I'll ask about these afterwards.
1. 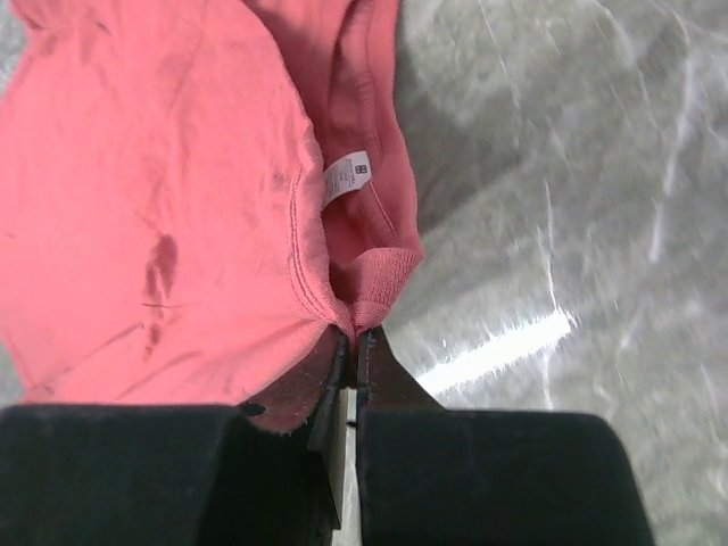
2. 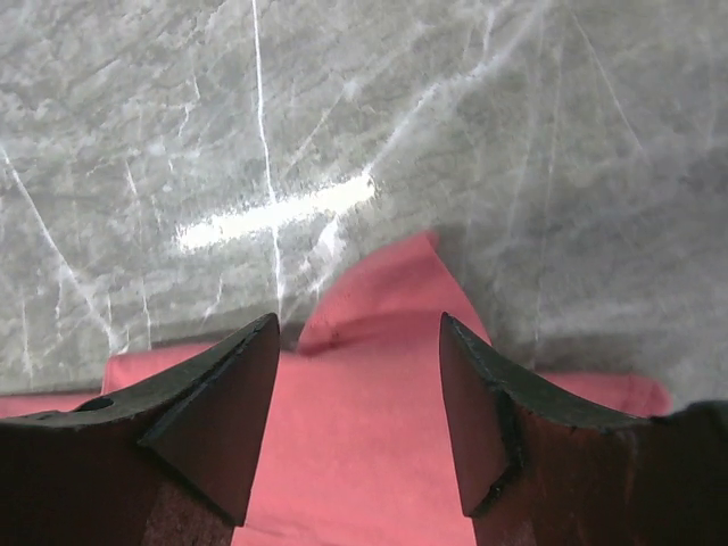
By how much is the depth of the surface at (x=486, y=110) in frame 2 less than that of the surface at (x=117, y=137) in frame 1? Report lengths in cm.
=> 15.9 centimeters
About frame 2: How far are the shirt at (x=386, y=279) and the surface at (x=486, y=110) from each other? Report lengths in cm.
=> 8.0 centimeters
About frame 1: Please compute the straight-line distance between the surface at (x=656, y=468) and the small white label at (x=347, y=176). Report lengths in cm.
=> 20.6 centimeters
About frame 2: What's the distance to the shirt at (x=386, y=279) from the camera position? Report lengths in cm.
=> 19.4 centimeters
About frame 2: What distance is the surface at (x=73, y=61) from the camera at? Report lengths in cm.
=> 21.4 centimeters
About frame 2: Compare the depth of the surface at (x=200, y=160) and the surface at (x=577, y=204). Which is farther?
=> The surface at (x=200, y=160)
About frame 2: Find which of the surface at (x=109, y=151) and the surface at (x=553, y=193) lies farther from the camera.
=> The surface at (x=109, y=151)
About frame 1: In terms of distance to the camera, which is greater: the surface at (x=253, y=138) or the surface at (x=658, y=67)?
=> The surface at (x=253, y=138)
